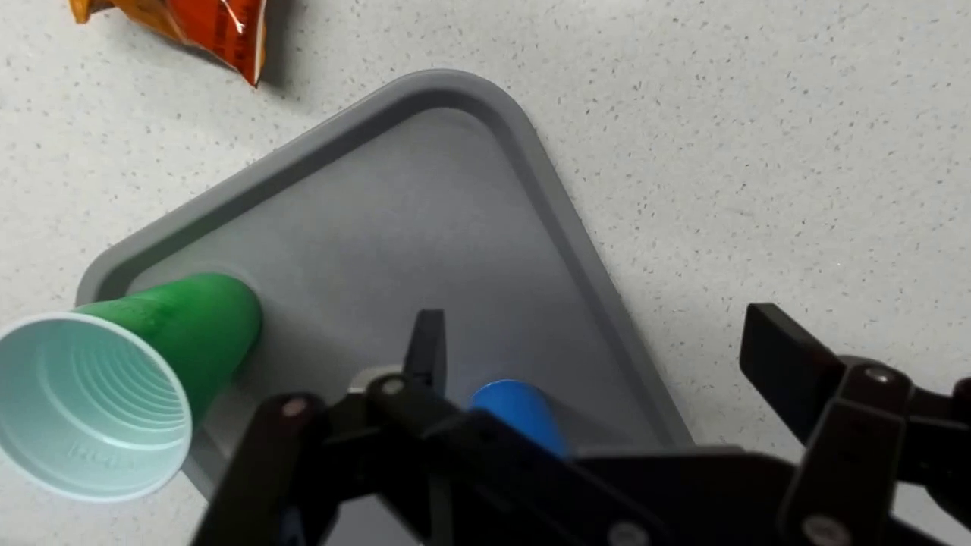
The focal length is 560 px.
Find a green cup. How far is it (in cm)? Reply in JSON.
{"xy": [119, 366], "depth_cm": 28.4}
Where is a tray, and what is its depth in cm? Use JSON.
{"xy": [403, 214], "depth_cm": 32.8}
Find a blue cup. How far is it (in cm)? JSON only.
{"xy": [507, 396], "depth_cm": 33.3}
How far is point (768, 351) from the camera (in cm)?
14.7
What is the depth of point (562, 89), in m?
0.311
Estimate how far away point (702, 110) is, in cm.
31.5
